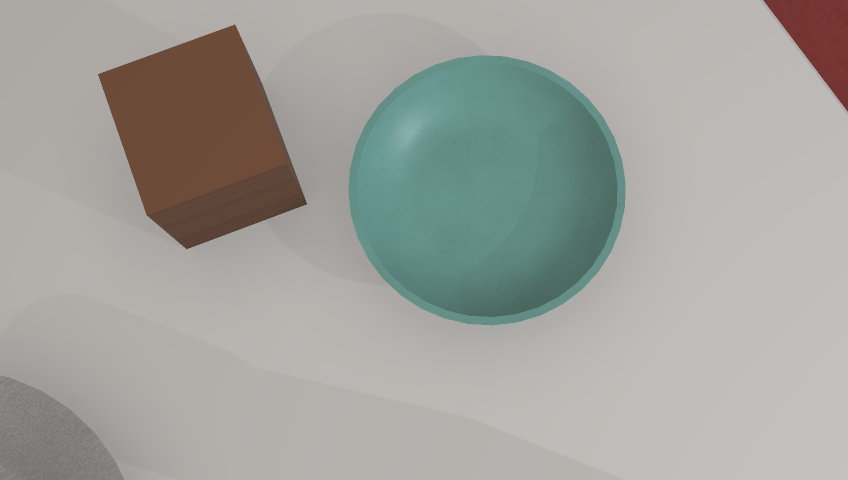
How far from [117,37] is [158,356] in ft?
0.42

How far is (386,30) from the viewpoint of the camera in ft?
1.49

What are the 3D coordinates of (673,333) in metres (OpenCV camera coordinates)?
(0.093, 0.035, 0.432)

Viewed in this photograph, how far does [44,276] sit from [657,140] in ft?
0.79

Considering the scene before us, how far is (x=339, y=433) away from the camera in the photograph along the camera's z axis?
42.6 centimetres

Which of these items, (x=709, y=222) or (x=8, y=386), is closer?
(x=8, y=386)

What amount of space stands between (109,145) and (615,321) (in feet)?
0.68

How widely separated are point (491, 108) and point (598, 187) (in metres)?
0.05

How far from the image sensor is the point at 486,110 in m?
0.44

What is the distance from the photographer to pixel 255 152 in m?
0.38

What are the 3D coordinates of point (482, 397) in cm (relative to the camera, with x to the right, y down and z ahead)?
(2.2, 5.8, 42.8)

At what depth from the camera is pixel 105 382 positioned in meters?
0.43

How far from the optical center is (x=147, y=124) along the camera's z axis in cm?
38.4

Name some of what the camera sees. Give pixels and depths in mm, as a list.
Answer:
- block (202,138): 383 mm

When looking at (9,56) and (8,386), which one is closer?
(8,386)

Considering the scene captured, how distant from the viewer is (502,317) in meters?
0.41

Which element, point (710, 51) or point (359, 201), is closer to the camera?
point (359, 201)

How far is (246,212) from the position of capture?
42.1 cm
